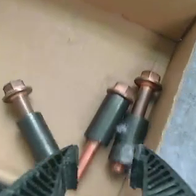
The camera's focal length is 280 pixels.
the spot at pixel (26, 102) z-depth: 187mm
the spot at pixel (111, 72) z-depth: 211mm
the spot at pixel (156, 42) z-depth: 221mm
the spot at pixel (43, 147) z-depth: 176mm
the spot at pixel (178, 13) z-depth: 194mm
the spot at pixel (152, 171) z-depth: 104mm
